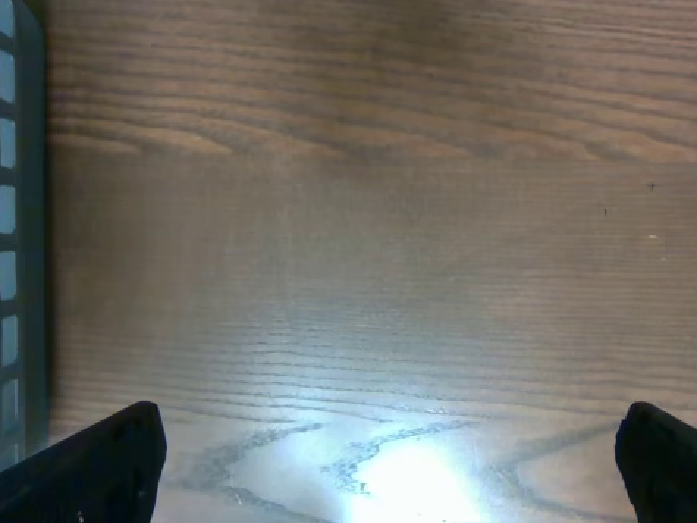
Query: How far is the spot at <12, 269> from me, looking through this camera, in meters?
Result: 0.282 m.
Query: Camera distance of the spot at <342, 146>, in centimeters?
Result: 32.2 cm.
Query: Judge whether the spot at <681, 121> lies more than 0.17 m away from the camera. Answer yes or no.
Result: Yes.
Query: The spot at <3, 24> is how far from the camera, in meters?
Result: 0.275 m.
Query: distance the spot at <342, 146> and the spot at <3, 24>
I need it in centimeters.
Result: 19.7 cm.
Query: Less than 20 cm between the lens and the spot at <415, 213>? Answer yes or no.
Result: No.
